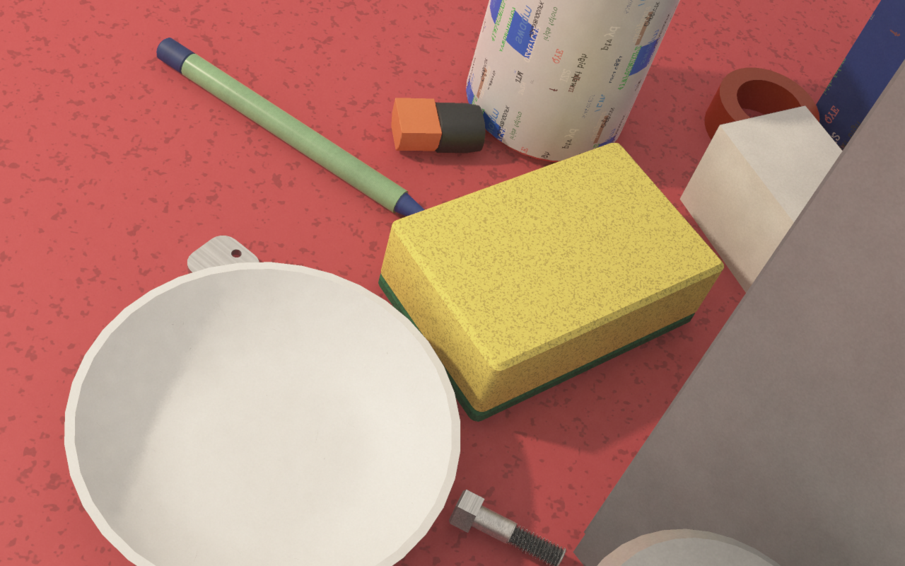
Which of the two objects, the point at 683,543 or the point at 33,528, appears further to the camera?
the point at 33,528

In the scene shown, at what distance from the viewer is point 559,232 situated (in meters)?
0.424

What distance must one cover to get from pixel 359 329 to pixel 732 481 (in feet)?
0.501

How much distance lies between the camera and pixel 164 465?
1.222 ft

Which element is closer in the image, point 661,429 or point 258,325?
point 661,429

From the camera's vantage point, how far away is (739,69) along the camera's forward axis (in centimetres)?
53.3

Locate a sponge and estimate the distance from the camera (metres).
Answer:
(546, 276), 0.409 metres

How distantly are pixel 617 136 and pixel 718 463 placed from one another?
0.231 meters

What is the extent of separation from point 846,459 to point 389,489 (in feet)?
0.531

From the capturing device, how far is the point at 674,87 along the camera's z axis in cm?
54.6

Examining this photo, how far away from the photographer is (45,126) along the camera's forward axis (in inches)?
17.87

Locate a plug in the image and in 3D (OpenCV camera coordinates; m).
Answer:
(437,126), at (-0.006, -0.066, 0.475)

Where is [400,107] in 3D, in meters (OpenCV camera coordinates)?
(-0.022, -0.074, 0.478)

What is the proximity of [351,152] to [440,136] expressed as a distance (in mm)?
38

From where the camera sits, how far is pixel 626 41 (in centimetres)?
44.2

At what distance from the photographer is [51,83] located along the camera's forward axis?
468 mm

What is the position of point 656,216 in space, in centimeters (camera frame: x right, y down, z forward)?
(7.9, -2.6, 43.8)

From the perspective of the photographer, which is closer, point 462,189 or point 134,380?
point 134,380

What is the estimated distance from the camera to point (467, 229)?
415 millimetres
